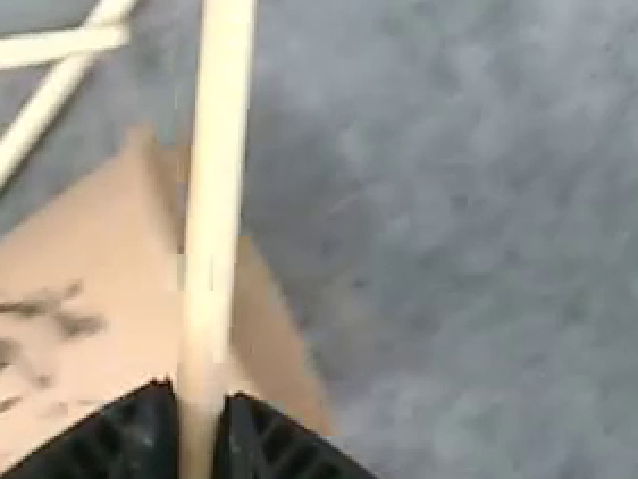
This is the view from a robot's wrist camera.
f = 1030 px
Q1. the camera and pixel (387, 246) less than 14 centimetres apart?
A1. No.

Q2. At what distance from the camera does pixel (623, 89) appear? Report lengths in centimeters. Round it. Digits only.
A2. 24

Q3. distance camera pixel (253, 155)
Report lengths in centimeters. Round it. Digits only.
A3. 22

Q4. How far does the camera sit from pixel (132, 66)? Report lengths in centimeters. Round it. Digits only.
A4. 21

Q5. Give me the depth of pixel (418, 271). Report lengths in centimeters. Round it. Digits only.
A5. 23

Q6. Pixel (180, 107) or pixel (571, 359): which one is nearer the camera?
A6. pixel (180, 107)

